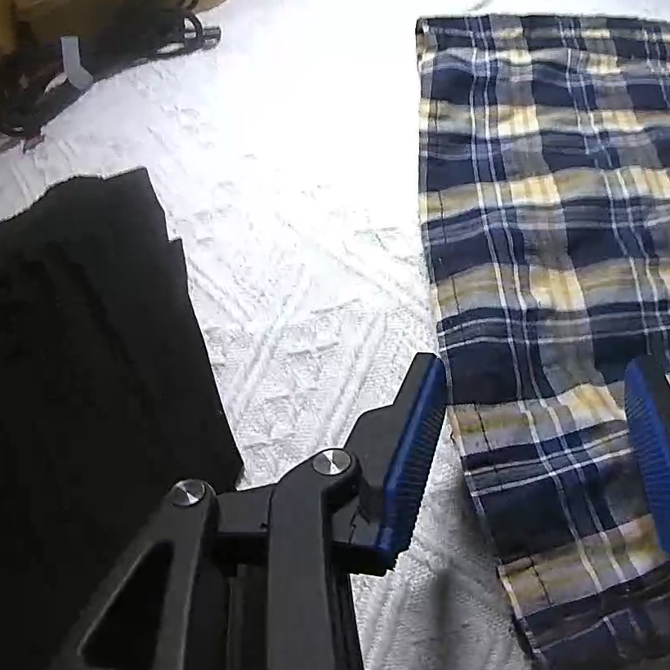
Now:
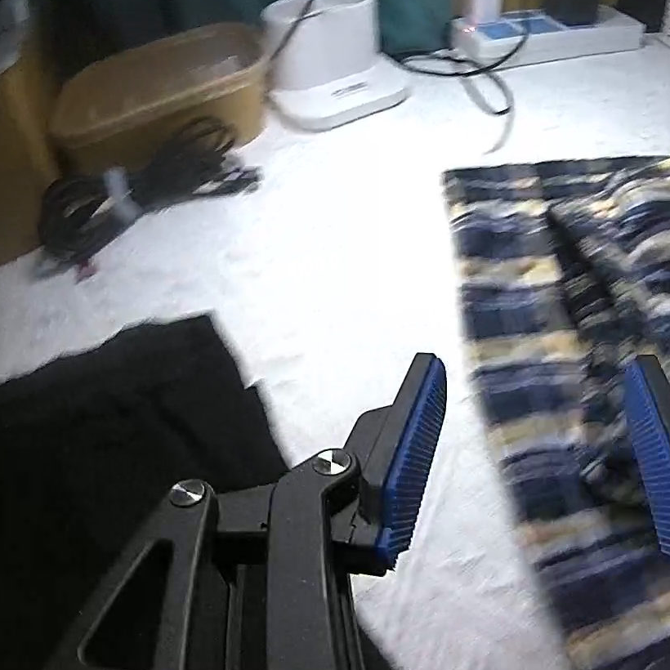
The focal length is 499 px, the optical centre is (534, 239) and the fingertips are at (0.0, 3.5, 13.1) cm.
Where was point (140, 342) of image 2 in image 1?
[65, 196]
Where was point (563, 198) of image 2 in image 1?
[551, 51]
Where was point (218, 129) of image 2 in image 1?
out of view
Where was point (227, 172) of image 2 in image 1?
[185, 31]
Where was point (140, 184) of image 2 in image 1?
[95, 50]
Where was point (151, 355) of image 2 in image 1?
[72, 209]
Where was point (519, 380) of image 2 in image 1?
[480, 225]
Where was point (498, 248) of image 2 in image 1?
[472, 94]
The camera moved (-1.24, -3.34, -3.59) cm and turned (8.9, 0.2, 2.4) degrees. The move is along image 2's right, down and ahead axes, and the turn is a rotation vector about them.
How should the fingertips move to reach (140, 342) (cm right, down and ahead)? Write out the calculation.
Same point in image 1: (65, 196)
Lens distortion: too large to triangulate
Estimated depth ≈ 16.7 cm
Right of the camera ≈ -17.5 cm
Down from the camera ≈ 4.6 cm
From the fingertips = (right, down, depth) - fingertips = (-17.5, 4.6, 16.7) - (0.0, 3.5, 13.1) = (-17.5, 1.1, 3.6) cm
Between the fingers? no
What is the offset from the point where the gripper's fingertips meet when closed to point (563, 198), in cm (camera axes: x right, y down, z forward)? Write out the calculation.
Same point in image 1: (551, 51)
Lens distortion: too large to triangulate
Estimated depth ≈ 27.8 cm
Right of the camera = (x - centre x) · depth / focal length = (563 - 534) · 27.8 / 499 = 1.6 cm
Down from the camera = (y - centre y) · depth / focal length = (198 - 239) · 27.8 / 499 = -2.3 cm
From the fingertips = (right, down, depth) - fingertips = (1.6, -2.3, 27.8) - (0.0, 3.5, 13.1) = (1.6, -5.8, 14.7) cm
Between the fingers? no
